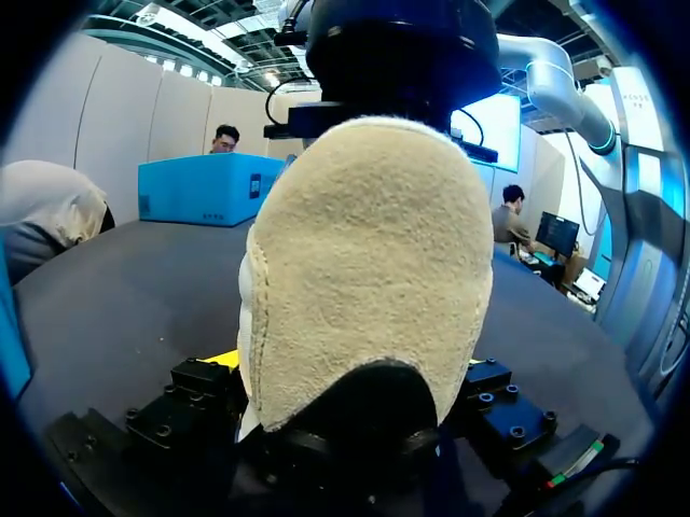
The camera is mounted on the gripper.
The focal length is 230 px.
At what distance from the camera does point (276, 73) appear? The camera sees point (276, 73) at a depth of 3608 mm.
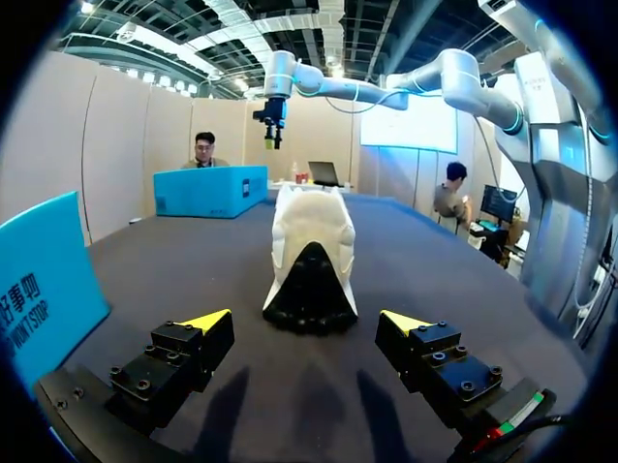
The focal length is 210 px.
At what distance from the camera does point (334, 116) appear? The camera sees point (334, 116) at a depth of 2207 mm.
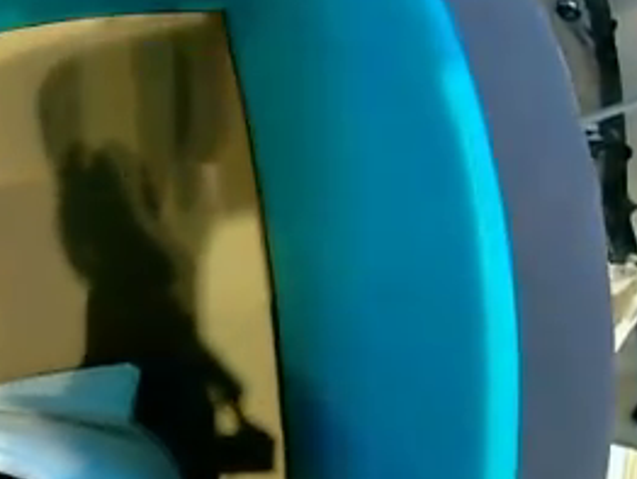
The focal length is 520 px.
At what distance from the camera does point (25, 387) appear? The camera sees point (25, 387) at a depth of 161 mm.
